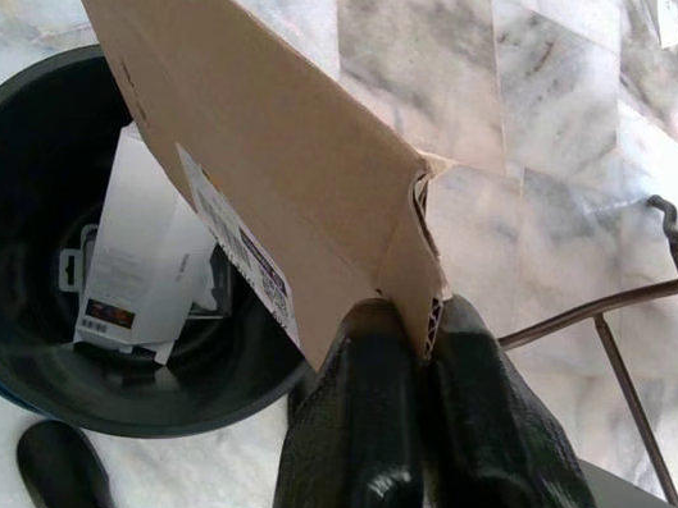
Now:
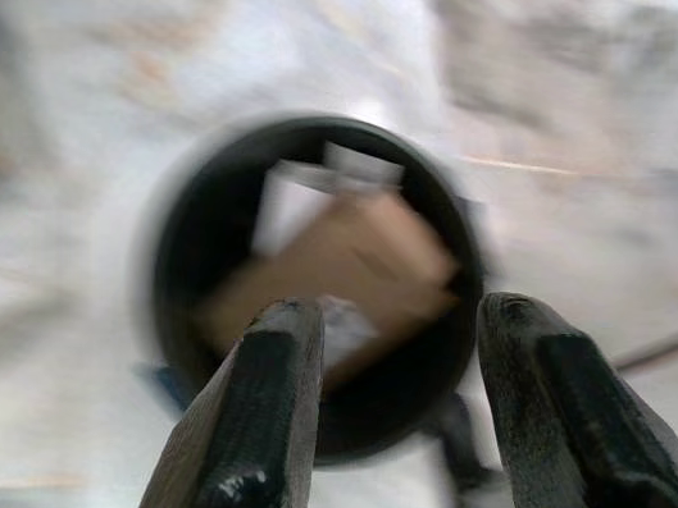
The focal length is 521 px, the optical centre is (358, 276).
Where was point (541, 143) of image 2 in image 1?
[430, 128]
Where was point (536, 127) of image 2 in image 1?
[427, 110]
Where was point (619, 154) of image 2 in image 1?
[499, 150]
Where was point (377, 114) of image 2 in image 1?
hidden
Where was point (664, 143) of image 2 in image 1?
[540, 147]
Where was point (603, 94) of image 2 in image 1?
[492, 89]
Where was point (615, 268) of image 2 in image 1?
[482, 258]
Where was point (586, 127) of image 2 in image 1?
[473, 119]
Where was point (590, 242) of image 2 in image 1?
[462, 230]
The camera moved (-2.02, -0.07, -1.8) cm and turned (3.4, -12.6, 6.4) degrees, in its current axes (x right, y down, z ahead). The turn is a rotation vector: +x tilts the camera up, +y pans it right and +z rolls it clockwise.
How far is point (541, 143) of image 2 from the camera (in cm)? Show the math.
Same point in image 1: (430, 128)
Lens distortion: small
With the camera's turn undone = (430, 128) rotated by (-3.4, 12.6, -6.4) degrees = (534, 140)
Parallax in x = 534 - 541 = -7 px, too small to triangulate
Estimated depth: about 81.9 cm
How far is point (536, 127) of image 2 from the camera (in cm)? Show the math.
Same point in image 1: (427, 110)
Lens distortion: small
With the camera's turn undone = (427, 110) rotated by (-3.4, 12.6, -6.4) degrees = (528, 123)
Parallax in x = 528 - 536 = -8 px, too small to triangulate
Estimated depth: about 82.1 cm
